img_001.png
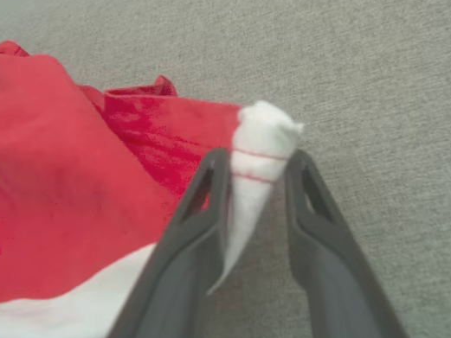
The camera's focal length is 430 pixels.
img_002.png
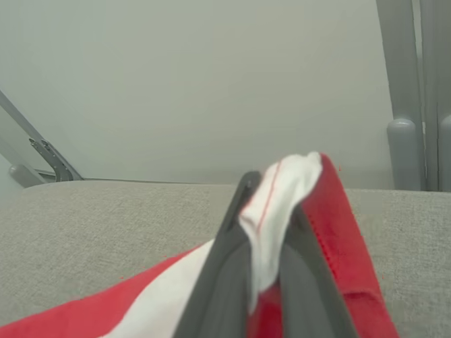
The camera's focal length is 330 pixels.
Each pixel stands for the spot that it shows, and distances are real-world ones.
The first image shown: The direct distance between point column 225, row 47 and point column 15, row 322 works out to 14.9 cm.
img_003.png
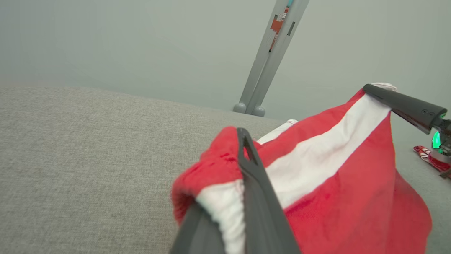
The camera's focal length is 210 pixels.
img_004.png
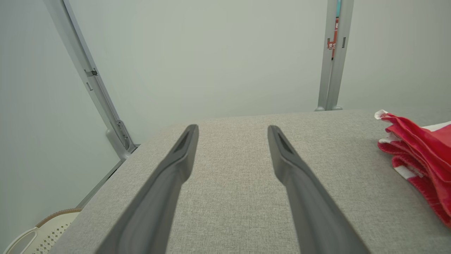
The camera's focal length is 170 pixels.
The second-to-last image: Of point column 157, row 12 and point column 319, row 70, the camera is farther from point column 319, row 70.
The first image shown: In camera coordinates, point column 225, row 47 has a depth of 21.5 cm.
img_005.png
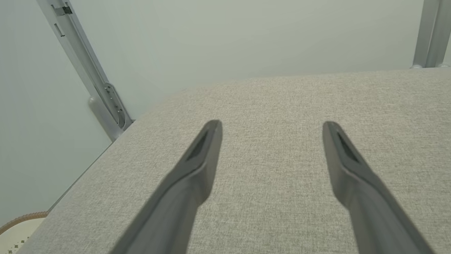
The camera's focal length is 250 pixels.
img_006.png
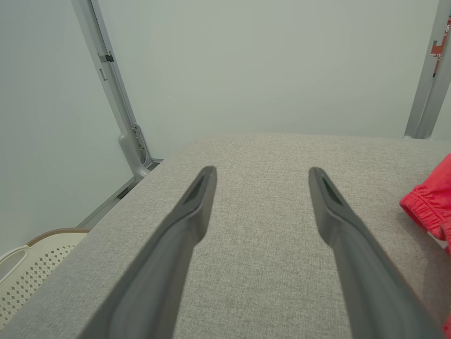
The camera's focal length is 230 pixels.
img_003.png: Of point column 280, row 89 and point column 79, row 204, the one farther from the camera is point column 280, row 89.
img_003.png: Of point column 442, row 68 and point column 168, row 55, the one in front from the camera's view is point column 168, row 55.
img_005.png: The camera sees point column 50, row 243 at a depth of 25.6 cm.
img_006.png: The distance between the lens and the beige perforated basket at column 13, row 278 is 54.5 cm.
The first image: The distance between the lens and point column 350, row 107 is 16.6 cm.
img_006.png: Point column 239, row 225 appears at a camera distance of 26.1 cm.
